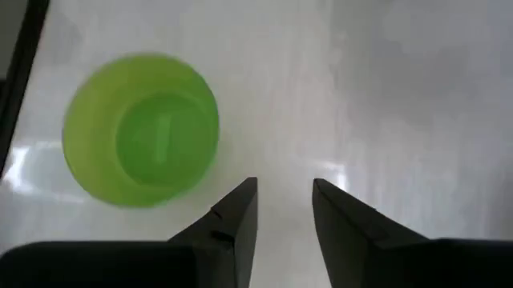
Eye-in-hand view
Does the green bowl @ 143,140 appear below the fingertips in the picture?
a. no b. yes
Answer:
a
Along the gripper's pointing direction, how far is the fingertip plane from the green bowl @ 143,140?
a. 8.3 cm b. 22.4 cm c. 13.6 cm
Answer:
c
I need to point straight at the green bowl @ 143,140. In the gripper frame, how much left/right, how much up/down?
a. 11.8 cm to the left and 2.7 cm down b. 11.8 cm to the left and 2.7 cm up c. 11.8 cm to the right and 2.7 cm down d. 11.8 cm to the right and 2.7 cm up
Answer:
a
